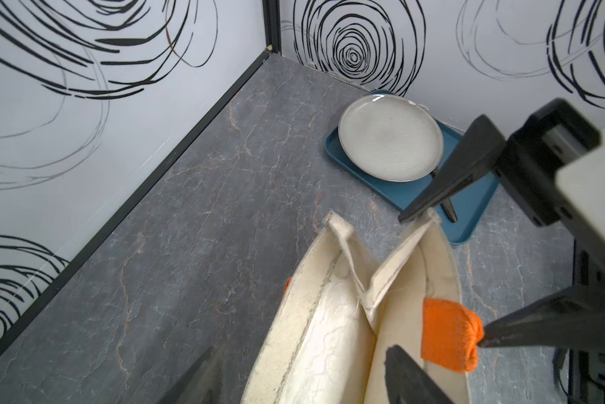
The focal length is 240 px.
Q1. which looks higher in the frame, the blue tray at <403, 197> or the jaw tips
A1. The blue tray at <403, 197>.

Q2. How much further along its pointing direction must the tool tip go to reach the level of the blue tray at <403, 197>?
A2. 34.2 cm.

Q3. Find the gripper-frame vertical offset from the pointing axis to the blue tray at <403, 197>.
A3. Down: 7.9 cm.

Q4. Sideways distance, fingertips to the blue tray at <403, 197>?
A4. Right: 17.8 cm.

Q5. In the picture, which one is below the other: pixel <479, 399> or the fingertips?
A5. Pixel <479, 399>.

